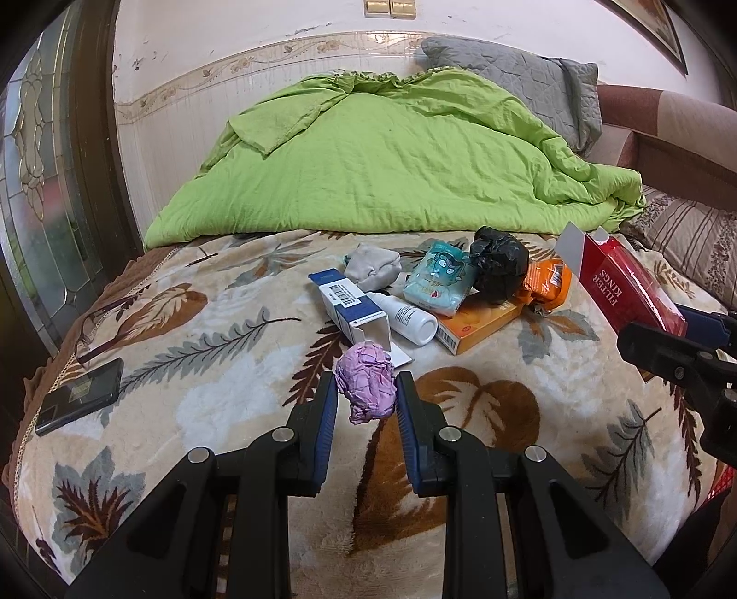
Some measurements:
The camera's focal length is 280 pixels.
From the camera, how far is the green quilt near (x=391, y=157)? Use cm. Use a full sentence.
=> The green quilt near (x=391, y=157) has a depth from the camera of 53.0 cm.
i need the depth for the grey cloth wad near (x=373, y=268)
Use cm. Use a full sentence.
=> The camera is separated from the grey cloth wad near (x=373, y=268) by 29.3 cm.
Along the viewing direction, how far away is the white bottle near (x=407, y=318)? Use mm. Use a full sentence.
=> From the viewpoint of this photo, the white bottle near (x=407, y=318) is 247 mm away.
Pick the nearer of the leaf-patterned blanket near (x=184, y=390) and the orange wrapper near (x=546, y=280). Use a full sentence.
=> Between the leaf-patterned blanket near (x=184, y=390) and the orange wrapper near (x=546, y=280), the one closer to the camera is the leaf-patterned blanket.
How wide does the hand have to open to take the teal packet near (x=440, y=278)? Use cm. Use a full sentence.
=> From the image, the width of the teal packet near (x=440, y=278) is estimated at 5.7 cm.
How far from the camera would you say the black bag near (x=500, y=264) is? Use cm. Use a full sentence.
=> The black bag near (x=500, y=264) has a depth from the camera of 21.4 cm.
